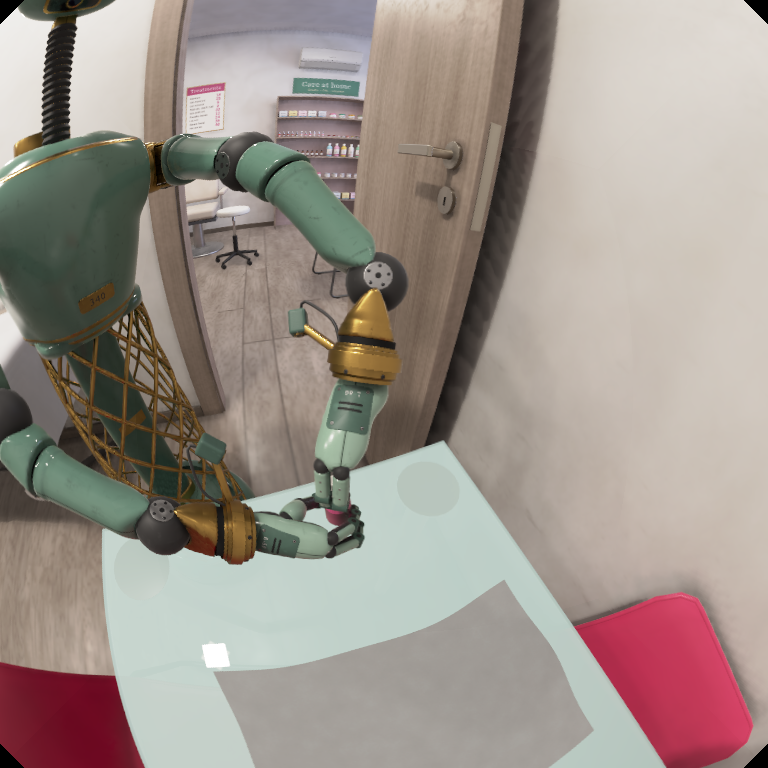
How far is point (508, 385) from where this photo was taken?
1.989ft

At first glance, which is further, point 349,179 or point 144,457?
point 349,179

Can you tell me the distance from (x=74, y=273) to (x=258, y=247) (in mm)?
3436

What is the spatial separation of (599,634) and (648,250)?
0.553 metres

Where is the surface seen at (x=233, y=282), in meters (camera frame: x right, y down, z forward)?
(-1.301, -0.878, 2.437)

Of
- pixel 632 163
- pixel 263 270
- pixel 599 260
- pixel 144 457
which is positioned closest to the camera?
pixel 632 163

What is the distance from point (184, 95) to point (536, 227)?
15.531 feet

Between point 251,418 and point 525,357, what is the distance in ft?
3.980

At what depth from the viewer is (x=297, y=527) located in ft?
0.895

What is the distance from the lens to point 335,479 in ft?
0.823

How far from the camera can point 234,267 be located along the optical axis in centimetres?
270.0

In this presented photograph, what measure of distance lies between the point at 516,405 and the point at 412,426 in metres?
0.270

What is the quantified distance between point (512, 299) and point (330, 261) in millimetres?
413

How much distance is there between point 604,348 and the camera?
0.382 metres

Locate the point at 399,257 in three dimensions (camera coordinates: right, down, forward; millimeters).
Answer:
(35, -288, 683)

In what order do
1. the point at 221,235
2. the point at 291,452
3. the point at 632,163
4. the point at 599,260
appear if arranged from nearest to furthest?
the point at 632,163, the point at 599,260, the point at 291,452, the point at 221,235

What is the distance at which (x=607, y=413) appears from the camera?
1.279 ft

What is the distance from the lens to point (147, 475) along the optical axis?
2.154 feet

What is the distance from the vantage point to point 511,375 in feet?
1.946

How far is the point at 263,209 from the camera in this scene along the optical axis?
148.85 inches

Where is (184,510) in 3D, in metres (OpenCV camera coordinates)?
(-0.175, 0.111, 0.225)

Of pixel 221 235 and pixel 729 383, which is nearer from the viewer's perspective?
pixel 729 383

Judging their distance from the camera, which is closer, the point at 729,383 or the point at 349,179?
the point at 729,383
